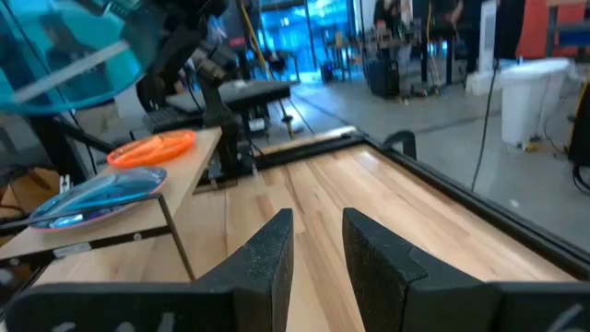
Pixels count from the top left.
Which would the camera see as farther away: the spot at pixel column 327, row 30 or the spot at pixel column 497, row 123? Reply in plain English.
The spot at pixel column 327, row 30.
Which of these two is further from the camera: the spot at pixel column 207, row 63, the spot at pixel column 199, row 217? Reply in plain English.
the spot at pixel column 199, row 217
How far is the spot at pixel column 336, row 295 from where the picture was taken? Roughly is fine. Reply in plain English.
Roughly 14 inches from the viewpoint.
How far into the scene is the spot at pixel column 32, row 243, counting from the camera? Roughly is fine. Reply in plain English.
Roughly 13 inches from the viewpoint.
